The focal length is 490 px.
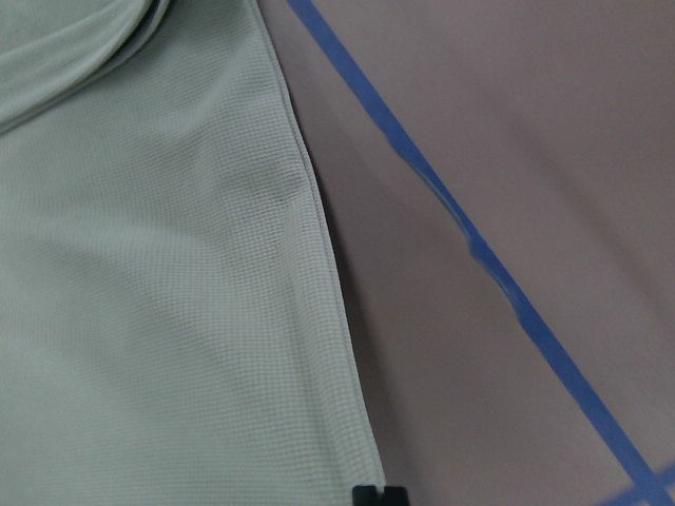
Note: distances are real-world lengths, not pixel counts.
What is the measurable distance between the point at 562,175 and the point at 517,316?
7.1cm

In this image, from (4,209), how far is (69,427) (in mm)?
126

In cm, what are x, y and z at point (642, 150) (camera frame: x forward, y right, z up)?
(22.6, 14.1, 4.7)

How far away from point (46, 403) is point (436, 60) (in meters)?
0.278

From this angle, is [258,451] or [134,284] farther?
[134,284]

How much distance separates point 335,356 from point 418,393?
0.075 metres

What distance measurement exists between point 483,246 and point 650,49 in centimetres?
11.6

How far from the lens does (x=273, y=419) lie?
225 mm

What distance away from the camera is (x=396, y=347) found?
0.247m

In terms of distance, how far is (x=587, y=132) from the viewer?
228 mm

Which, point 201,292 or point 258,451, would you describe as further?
point 201,292

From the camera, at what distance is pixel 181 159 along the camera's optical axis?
25.2 centimetres

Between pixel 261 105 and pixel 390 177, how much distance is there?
75mm

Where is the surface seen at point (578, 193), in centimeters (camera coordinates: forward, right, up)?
(23.1, 11.3, 2.7)

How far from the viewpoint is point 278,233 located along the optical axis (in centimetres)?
24.8

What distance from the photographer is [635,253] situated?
0.229 m

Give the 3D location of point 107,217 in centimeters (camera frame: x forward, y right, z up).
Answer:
(26.0, -12.4, 1.8)

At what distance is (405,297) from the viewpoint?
245mm

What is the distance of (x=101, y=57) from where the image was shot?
254 millimetres

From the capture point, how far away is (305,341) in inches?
8.62
